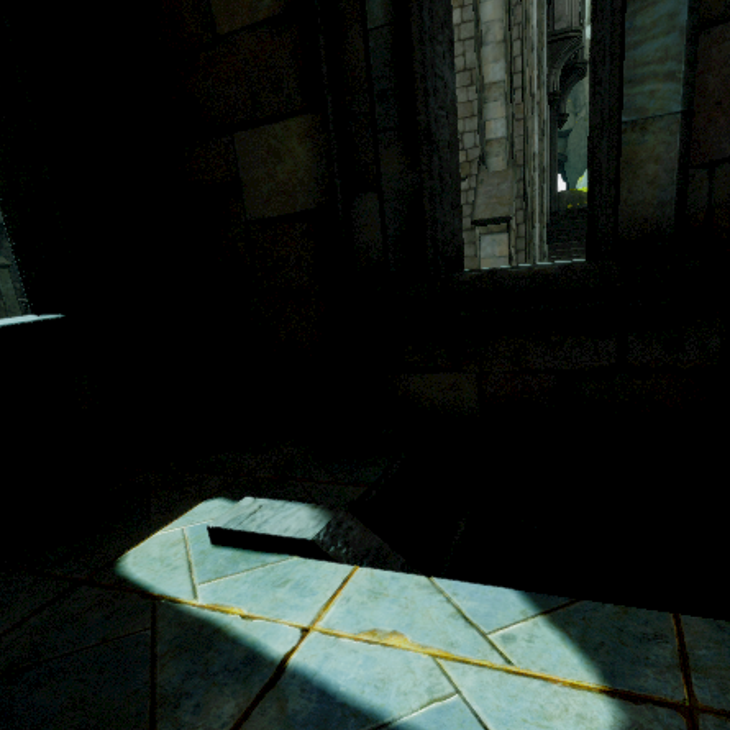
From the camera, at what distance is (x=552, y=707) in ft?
3.51

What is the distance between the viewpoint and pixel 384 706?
44.3 inches

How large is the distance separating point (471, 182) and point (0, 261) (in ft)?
56.0

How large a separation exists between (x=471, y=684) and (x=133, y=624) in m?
1.03

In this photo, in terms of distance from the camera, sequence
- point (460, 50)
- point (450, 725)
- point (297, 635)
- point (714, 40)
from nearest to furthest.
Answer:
1. point (450, 725)
2. point (297, 635)
3. point (714, 40)
4. point (460, 50)

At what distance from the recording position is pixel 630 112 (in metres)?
2.27

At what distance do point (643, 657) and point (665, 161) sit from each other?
1948 millimetres

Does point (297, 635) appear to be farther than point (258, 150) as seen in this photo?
No

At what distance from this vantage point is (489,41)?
42.7 feet

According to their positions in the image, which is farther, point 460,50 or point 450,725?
point 460,50

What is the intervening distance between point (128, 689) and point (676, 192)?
2.64m

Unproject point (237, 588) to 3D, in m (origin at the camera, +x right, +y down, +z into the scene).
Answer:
(-0.42, 0.75, 1.67)

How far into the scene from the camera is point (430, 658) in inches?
49.5

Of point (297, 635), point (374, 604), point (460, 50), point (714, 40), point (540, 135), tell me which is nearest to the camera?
point (297, 635)

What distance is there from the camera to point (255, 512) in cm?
203

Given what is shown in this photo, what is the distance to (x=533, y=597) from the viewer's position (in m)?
1.44

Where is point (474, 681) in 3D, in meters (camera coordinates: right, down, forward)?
(0.26, 0.76, 1.17)

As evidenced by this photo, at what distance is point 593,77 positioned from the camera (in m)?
2.41

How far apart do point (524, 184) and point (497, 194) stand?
0.88m

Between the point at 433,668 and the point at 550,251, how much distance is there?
19374 mm

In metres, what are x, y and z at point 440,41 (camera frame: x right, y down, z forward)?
(0.35, -1.47, 2.62)

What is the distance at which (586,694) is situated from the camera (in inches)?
43.0
